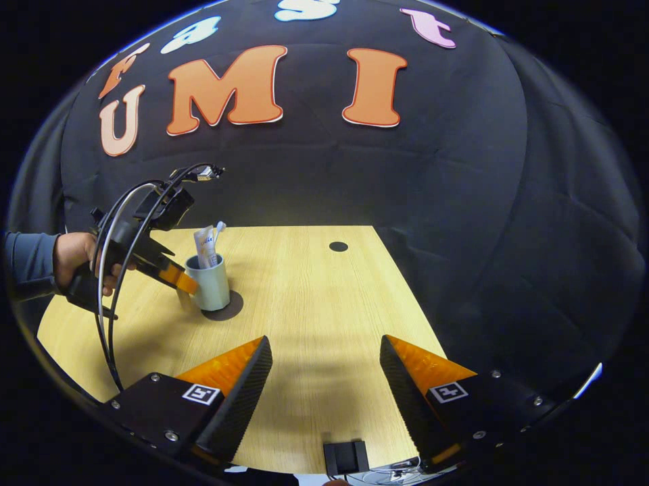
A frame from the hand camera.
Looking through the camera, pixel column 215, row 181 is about 51 cm away.
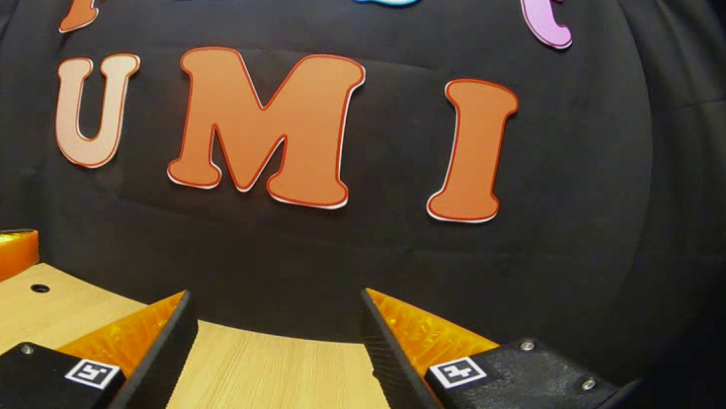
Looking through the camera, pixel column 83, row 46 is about 42 cm away.
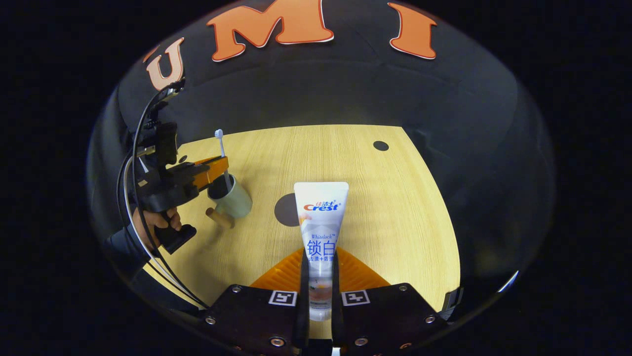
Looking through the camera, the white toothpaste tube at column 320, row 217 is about 11 cm away.
